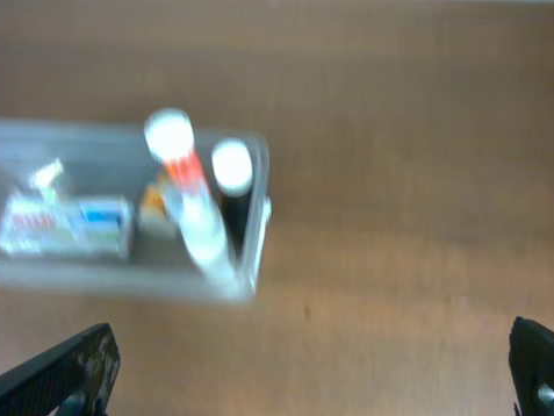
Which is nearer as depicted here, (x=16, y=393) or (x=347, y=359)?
(x=16, y=393)

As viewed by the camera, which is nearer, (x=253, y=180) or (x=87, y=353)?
(x=87, y=353)

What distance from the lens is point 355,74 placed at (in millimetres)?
492

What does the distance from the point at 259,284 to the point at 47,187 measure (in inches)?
10.82

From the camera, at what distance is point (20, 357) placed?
0.358 m

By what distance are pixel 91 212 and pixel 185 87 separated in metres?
0.211

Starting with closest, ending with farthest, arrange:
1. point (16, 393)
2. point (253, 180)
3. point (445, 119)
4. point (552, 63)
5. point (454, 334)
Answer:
point (16, 393)
point (253, 180)
point (454, 334)
point (445, 119)
point (552, 63)

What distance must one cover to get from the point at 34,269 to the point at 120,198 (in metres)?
0.109

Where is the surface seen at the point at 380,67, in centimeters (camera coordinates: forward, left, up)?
(49.4, -13.9, 18.7)

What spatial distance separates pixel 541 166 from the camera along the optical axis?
40.5 centimetres

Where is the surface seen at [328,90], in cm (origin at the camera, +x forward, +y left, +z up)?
(48.3, -6.7, 15.2)

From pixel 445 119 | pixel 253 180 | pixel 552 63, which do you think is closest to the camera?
pixel 253 180

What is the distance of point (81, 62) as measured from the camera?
1.774 ft

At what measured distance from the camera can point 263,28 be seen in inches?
21.61

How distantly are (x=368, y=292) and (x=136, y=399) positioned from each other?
0.747 ft

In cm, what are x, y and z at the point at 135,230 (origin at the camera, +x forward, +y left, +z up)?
(40.9, 15.0, -2.4)

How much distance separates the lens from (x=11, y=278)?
39.6 cm

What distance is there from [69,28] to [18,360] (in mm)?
472

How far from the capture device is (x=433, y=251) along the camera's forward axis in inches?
14.57

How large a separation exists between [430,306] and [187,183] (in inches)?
9.69

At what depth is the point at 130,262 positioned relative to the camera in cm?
39.3

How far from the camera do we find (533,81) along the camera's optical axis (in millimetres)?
464

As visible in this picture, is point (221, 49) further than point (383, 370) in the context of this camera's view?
Yes
